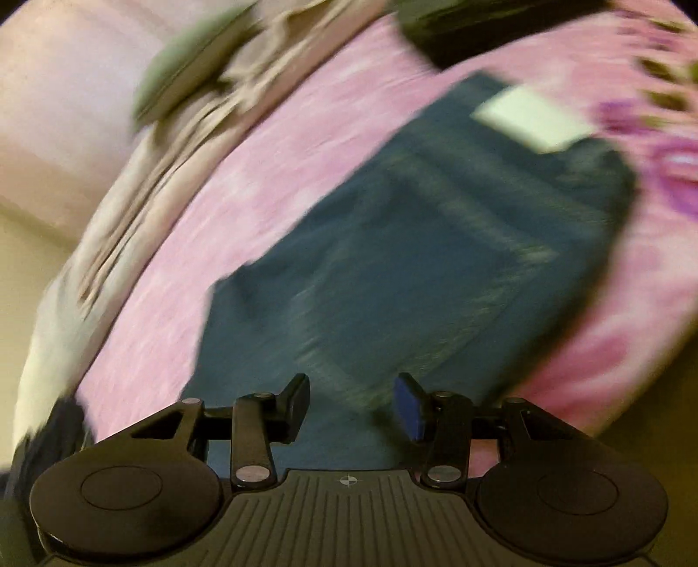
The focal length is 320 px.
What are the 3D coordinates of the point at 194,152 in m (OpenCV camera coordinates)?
(-0.327, -0.326, 0.591)

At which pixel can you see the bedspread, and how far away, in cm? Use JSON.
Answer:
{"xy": [261, 174], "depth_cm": 44.8}

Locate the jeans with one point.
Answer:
(414, 261)

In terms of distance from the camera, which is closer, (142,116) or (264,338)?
(264,338)

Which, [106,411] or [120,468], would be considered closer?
[120,468]

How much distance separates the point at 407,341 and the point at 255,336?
150mm

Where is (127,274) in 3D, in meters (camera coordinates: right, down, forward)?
(-0.562, -0.071, 0.693)

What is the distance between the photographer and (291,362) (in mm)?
262

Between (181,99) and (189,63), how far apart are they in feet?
0.291

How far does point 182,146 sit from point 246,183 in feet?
0.934

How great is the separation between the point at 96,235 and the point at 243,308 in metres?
0.689

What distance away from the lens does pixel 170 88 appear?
0.511 m

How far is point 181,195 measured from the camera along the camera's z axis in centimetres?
61.6

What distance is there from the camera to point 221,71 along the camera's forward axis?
0.538 meters

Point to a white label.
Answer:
(532,117)

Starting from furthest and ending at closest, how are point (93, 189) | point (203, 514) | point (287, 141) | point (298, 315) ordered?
point (93, 189) → point (287, 141) → point (298, 315) → point (203, 514)

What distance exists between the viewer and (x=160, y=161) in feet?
1.967

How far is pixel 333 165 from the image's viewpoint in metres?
0.358

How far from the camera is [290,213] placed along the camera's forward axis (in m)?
0.373

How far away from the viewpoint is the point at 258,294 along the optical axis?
1.018ft
